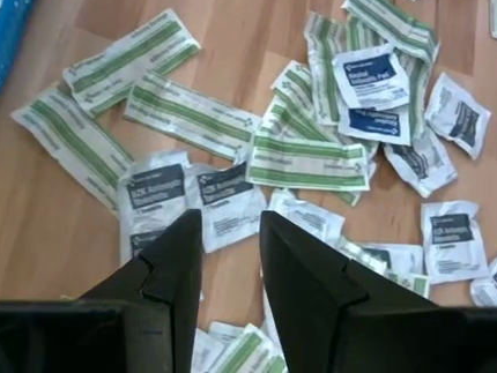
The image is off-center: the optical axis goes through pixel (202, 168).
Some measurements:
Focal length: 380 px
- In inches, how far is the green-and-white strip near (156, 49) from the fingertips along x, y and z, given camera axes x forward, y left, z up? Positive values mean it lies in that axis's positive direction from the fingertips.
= (5.3, 1.5, 3.8)
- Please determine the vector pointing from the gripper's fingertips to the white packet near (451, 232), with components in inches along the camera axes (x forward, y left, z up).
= (6.2, -6.7, -1.1)
